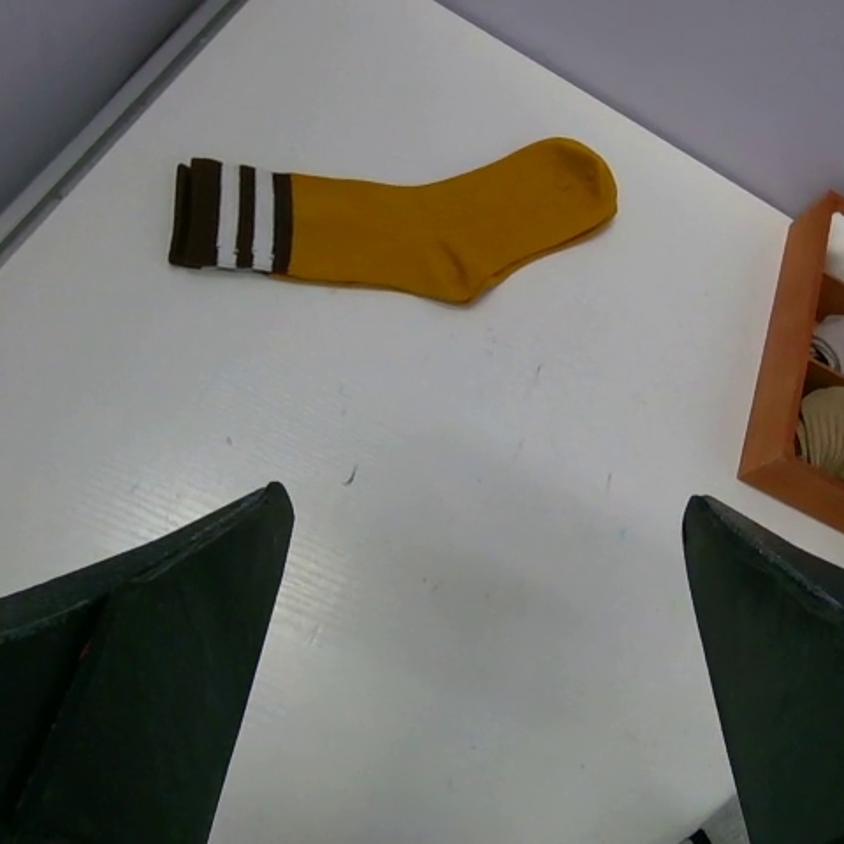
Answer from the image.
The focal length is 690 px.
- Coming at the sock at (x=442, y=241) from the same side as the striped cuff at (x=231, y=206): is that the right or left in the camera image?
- Left
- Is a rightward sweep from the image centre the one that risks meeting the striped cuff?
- No
